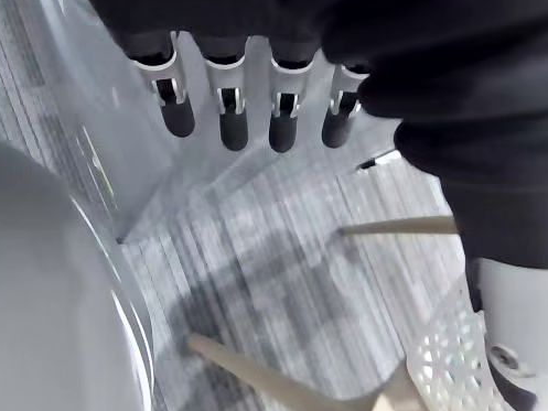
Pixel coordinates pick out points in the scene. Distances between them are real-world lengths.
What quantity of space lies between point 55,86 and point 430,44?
65.8cm

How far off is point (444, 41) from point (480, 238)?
0.06 metres

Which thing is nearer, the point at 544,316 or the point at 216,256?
the point at 544,316

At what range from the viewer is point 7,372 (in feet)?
0.47

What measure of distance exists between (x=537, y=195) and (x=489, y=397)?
0.509ft

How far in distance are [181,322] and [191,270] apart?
3.31 inches

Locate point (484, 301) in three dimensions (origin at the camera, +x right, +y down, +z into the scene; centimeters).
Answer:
(7.0, 3.2, 10.6)

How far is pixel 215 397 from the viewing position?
0.56 meters

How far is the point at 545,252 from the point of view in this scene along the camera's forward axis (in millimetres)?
76

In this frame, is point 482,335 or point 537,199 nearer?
point 537,199

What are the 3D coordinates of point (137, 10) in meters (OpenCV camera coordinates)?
(-0.030, -0.043, 0.075)

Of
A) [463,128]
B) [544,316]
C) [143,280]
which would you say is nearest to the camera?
[463,128]

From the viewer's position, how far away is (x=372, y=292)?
2.394 ft

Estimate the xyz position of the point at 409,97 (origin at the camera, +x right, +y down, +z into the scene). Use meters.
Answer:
(0.026, -0.020, 0.060)

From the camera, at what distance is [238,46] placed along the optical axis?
0.10m

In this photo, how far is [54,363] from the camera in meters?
0.15

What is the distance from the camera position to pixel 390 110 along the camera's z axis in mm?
67

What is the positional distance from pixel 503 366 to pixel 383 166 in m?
0.74

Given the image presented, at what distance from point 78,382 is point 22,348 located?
2.8 centimetres

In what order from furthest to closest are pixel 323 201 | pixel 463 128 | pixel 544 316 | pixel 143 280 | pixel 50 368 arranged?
pixel 323 201, pixel 143 280, pixel 50 368, pixel 544 316, pixel 463 128

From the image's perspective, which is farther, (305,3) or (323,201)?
(323,201)

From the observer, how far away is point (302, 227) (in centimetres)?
69.7

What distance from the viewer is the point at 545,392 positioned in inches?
4.89
